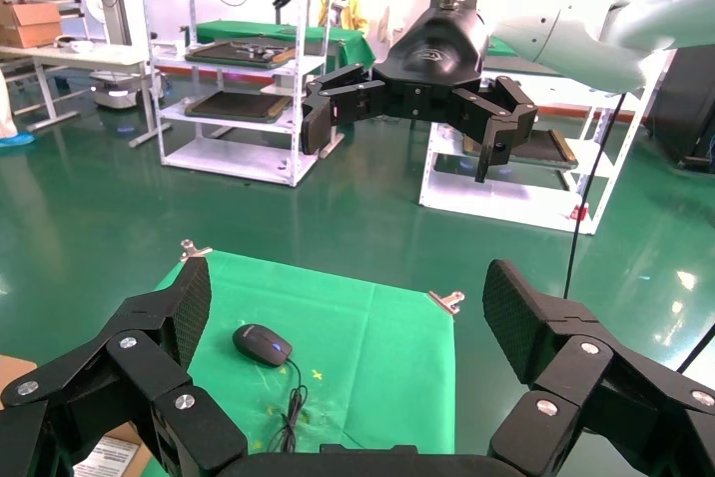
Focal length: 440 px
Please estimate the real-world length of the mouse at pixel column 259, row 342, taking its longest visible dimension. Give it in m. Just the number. 0.10
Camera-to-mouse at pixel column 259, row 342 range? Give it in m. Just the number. 0.71
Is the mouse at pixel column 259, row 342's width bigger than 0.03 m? yes
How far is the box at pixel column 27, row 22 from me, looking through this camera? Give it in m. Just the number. 2.75
